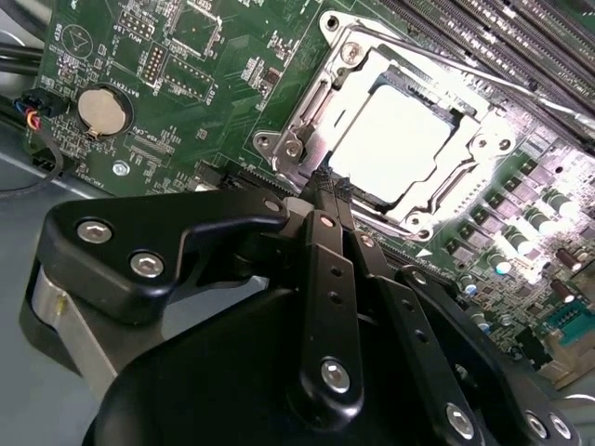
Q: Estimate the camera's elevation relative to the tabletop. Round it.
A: It's 6 inches up.
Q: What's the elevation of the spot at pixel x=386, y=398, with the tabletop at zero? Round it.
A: Its height is 4 inches.
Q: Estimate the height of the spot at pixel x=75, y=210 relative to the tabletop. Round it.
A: It's 4 inches up.
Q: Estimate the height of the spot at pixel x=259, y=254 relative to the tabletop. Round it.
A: Its height is 3 inches.
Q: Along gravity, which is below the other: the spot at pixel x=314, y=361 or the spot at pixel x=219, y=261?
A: It's the spot at pixel x=219, y=261.
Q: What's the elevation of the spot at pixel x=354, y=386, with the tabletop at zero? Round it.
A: Its height is 5 inches.
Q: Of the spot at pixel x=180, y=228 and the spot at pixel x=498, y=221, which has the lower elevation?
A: It's the spot at pixel x=498, y=221.
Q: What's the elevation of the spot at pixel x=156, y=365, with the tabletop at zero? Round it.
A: Its height is 5 inches.
